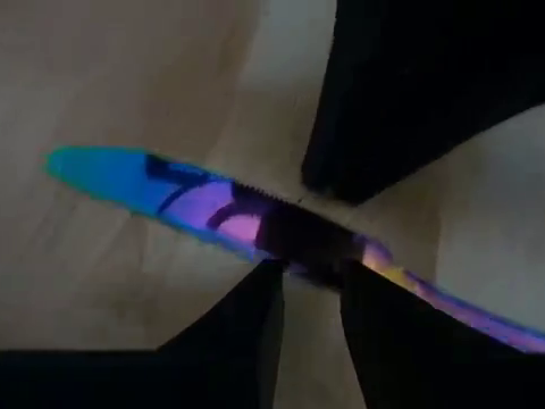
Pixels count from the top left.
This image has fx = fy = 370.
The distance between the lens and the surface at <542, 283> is 13.2 centimeters.
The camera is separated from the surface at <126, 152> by 9.8 centimeters.
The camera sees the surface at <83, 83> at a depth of 10.1 centimeters.
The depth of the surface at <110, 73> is 10.5 centimeters.
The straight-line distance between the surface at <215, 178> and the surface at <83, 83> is 4.4 centimeters.
